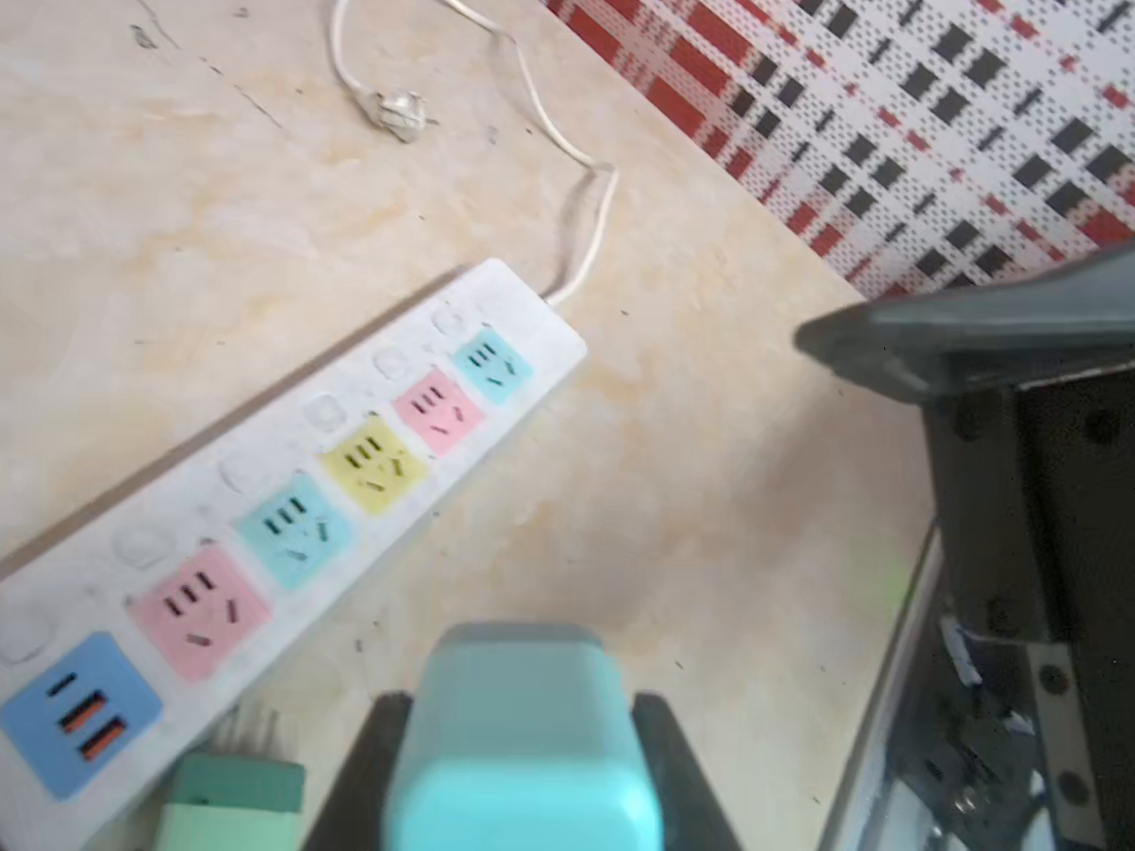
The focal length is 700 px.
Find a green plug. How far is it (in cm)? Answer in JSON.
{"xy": [218, 846], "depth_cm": 21.2}
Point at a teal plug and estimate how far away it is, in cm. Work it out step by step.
Position in the image: (521, 791)
Opposite edges: (388, 796), (657, 796)
Apparent span = 657 − 388 = 269 px
Physical span ≈ 2.5 cm
Depth = focal length × physical span / apparent span = 700 × 2.5 / 269 = 6.5 cm
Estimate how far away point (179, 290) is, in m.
0.34
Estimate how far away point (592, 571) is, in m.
0.35
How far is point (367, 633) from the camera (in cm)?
28.9
